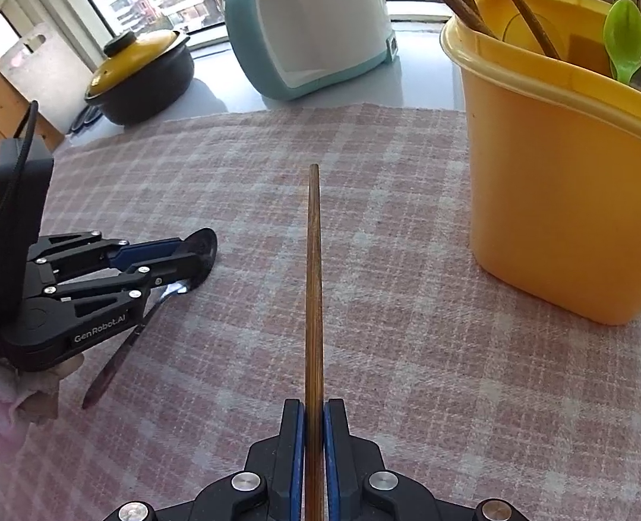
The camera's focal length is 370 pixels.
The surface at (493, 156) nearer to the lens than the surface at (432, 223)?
Yes.
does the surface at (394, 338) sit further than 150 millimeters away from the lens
Yes.
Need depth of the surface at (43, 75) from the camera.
Roughly 475 millimeters.
